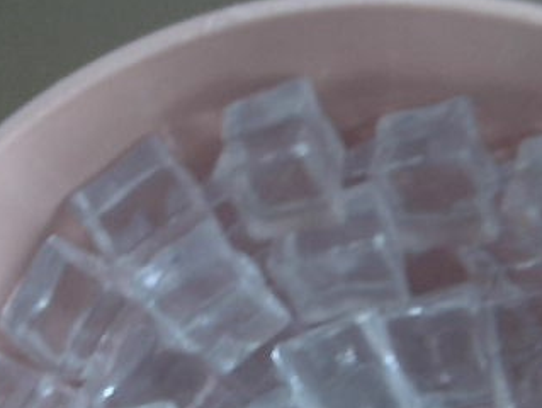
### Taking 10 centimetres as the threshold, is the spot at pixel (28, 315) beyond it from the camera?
yep

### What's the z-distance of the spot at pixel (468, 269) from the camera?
about 16.9 centimetres

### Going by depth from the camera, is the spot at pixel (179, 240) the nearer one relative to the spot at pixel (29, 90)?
yep

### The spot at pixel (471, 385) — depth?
about 16.7 centimetres

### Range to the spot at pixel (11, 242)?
about 15.4 centimetres

